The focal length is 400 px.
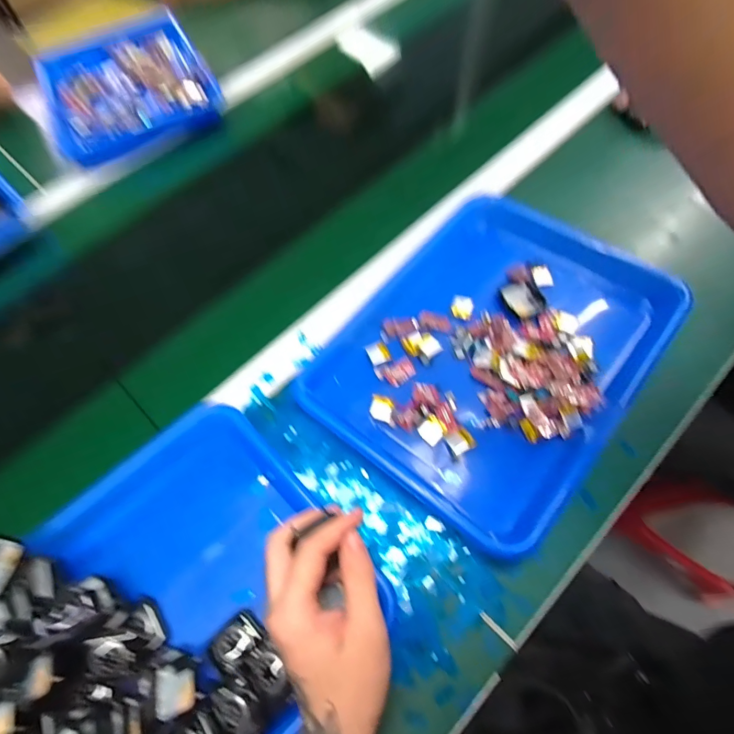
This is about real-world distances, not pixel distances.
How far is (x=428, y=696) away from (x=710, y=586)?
0.860 metres

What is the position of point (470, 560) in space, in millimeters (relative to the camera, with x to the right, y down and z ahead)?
(83, 160, 321)

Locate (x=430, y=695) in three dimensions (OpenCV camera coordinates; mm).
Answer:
(46, 240, 275)

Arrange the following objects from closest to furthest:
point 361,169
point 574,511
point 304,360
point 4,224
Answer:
point 574,511 → point 304,360 → point 4,224 → point 361,169

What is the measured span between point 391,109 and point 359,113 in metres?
0.086

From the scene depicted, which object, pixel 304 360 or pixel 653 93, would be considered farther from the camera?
pixel 304 360

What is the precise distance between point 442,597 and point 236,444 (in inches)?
8.49

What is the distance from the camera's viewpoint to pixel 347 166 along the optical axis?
1.253m

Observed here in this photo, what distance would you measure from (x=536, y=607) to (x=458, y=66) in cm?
120.7

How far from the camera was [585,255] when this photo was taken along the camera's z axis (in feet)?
1.480

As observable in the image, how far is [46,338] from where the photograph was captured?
0.776 m

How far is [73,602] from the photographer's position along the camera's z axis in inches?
10.47

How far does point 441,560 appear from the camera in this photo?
0.323 m

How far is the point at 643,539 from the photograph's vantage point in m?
0.852

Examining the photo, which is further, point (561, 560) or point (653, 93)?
point (561, 560)

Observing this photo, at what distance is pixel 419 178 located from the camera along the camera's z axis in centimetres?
128.0

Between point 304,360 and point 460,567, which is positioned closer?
point 460,567

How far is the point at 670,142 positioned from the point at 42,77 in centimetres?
89.5

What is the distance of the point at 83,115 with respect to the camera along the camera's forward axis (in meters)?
0.636

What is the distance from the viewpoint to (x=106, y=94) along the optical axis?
0.653 meters

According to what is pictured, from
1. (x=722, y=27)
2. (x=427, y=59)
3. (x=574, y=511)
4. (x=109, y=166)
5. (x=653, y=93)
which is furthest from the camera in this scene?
(x=427, y=59)

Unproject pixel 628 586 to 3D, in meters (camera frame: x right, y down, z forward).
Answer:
(0.541, 0.464, 0.843)

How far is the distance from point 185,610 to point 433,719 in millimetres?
207
